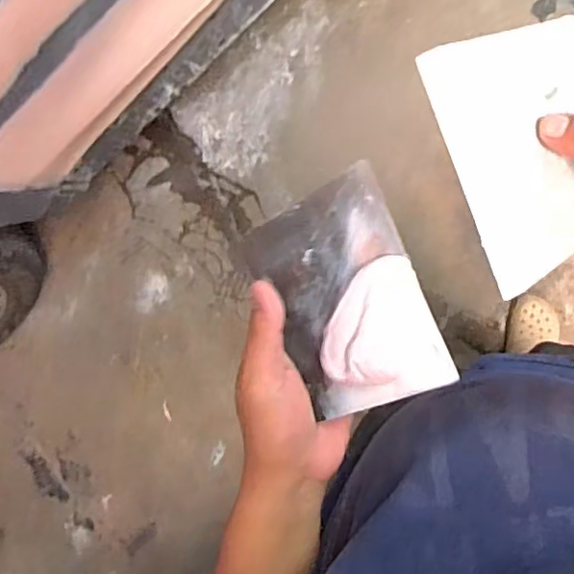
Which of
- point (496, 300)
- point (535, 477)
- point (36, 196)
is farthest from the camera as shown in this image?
point (496, 300)

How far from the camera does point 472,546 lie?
32.4cm

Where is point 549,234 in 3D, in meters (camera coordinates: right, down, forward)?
(0.155, -0.031, 0.339)

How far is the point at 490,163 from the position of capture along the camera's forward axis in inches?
12.73

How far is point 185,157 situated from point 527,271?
137.6 centimetres

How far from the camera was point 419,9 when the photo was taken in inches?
56.92

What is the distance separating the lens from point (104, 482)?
1.616m

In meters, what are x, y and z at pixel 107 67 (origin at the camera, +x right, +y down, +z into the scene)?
(-0.300, -0.370, 1.053)

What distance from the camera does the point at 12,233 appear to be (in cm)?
135.6

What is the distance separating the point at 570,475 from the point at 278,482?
175 millimetres

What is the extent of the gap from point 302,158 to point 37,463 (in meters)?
1.072

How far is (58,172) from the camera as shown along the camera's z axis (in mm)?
1213

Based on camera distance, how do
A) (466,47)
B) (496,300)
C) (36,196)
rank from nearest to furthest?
1. (466,47)
2. (36,196)
3. (496,300)

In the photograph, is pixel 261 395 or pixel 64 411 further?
pixel 64 411

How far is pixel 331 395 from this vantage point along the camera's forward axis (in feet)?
1.224

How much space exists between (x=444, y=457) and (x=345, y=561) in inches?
3.54

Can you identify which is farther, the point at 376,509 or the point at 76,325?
the point at 76,325

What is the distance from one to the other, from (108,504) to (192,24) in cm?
120.8

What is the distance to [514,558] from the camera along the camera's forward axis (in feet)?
1.006

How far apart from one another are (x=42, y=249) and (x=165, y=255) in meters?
0.297

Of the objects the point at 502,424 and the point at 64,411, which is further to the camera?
the point at 64,411

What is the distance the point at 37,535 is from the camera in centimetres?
171.3

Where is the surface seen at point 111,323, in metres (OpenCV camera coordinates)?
(-0.457, 0.097, 1.626)
